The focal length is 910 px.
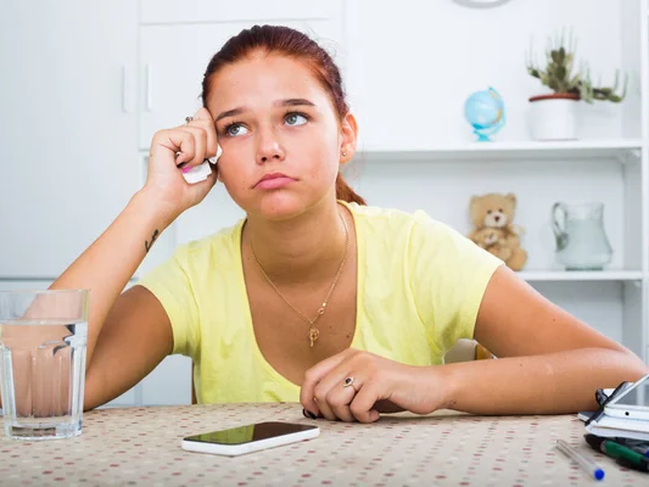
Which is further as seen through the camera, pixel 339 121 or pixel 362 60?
pixel 362 60

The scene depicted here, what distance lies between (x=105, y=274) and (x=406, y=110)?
2.06m

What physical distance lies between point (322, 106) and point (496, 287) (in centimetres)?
39

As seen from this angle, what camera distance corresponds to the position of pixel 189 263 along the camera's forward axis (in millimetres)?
1554

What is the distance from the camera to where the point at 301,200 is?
4.35 feet

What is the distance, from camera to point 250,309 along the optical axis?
153 centimetres

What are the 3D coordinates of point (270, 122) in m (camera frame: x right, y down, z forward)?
(-0.08, -0.18, 1.34)

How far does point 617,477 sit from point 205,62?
8.21 ft

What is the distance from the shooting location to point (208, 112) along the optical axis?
1.46 metres

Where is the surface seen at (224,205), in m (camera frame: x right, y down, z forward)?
(-0.34, -0.13, 3.13)

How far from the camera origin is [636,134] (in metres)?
2.96

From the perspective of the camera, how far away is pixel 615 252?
3150 mm

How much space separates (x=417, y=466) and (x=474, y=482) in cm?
6

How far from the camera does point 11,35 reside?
10.2 ft

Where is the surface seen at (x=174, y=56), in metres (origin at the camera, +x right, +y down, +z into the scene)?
(-0.50, -0.62, 3.02)

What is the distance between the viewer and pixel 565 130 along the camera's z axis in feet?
9.59

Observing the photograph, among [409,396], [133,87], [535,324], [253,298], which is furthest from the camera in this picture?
[133,87]

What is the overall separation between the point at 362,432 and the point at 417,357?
2.07 feet

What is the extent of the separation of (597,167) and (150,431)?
2548mm

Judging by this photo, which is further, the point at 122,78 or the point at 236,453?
the point at 122,78

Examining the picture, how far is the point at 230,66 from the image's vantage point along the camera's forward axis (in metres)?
1.43

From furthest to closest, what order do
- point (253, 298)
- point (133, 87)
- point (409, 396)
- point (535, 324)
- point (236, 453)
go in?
1. point (133, 87)
2. point (253, 298)
3. point (535, 324)
4. point (409, 396)
5. point (236, 453)

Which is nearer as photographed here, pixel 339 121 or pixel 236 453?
pixel 236 453
